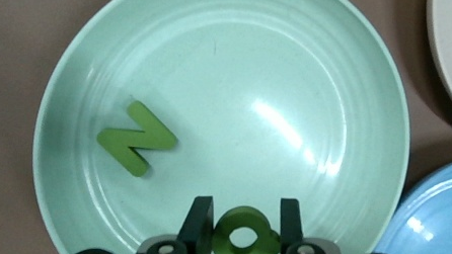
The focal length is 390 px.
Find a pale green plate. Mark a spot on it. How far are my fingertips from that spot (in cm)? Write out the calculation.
Where the fingertips would meet: pixel (246, 232), depth ≈ 16.4 cm
Pale green plate: pixel (273, 80), depth ≈ 22.9 cm
Ahead = object depth - fingertip depth = 22.9 - 16.4 = 6.5 cm
Right of the fingertips ≈ 1.2 cm
Down from the fingertips ≈ -6.4 cm
Straight-line distance = √(ahead² + right² + down²) = √(6.5² + 1.2² + (-6.4)²) = 9.2 cm
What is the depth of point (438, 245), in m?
0.273
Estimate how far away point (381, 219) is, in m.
0.233
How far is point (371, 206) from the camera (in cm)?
23.7
